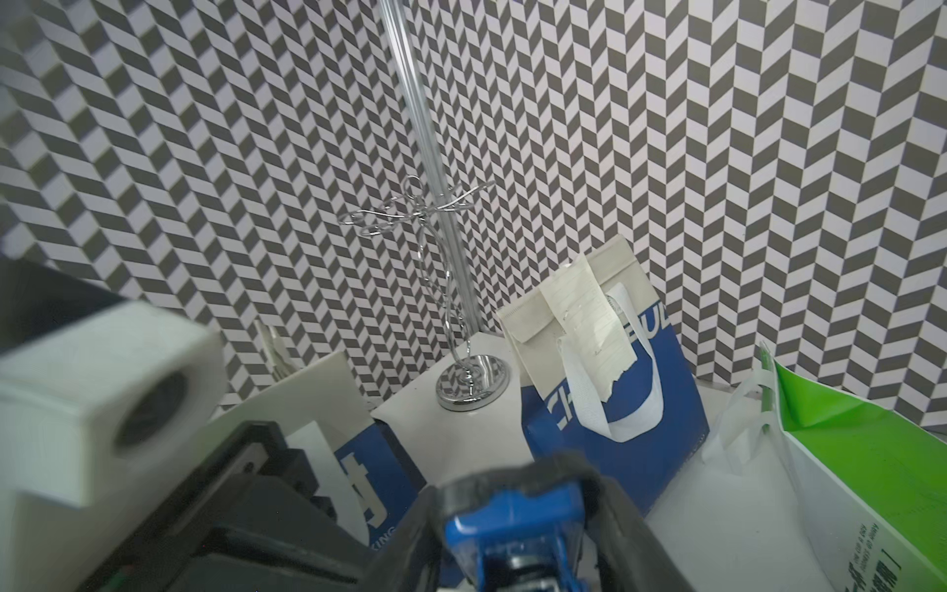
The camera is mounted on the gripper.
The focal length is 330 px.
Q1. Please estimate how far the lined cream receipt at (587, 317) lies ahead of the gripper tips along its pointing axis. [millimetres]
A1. 245 millimetres

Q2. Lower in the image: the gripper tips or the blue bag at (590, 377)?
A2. the gripper tips

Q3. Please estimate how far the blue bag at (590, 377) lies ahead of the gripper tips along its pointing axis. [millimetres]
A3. 207 millimetres

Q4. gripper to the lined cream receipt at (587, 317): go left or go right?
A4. right

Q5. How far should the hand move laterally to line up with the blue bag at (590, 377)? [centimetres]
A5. 9.2 centimetres to the right

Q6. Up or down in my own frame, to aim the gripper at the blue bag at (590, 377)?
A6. down

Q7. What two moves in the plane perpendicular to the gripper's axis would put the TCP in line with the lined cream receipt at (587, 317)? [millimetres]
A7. 94 millimetres to the right and 78 millimetres down

